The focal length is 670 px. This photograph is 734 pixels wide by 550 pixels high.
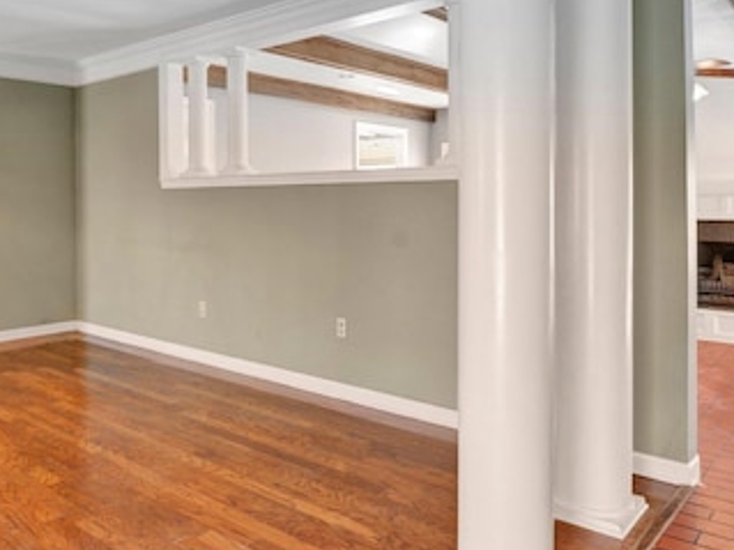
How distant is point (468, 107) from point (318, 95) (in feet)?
19.2

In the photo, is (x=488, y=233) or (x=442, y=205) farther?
(x=442, y=205)

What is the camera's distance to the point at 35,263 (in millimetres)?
5916

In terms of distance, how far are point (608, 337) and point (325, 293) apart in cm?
206

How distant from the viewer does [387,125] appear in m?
9.23

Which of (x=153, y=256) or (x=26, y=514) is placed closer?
(x=26, y=514)

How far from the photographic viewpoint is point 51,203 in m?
5.99

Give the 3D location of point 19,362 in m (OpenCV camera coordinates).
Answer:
(-2.68, 0.66, 5.08)

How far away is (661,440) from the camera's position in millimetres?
3151

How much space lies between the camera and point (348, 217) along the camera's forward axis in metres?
4.22

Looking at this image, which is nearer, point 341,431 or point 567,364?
point 567,364

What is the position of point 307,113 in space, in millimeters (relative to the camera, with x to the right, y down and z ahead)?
(-731, -1939, 7896)

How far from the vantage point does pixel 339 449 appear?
3.48m

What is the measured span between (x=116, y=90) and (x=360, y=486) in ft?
14.0

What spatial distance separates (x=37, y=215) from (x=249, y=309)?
2524mm

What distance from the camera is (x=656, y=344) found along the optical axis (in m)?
3.08

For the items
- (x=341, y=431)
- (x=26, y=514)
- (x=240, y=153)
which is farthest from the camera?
(x=240, y=153)

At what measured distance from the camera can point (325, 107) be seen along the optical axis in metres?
8.12

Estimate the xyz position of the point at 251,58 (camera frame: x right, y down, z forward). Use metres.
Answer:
(-0.99, -1.85, 5.56)

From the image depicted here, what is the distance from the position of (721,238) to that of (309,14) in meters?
4.65

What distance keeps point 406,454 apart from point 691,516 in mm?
1240

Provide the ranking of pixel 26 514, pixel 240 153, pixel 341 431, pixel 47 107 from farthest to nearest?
1. pixel 47 107
2. pixel 240 153
3. pixel 341 431
4. pixel 26 514

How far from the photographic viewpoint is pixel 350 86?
733 centimetres
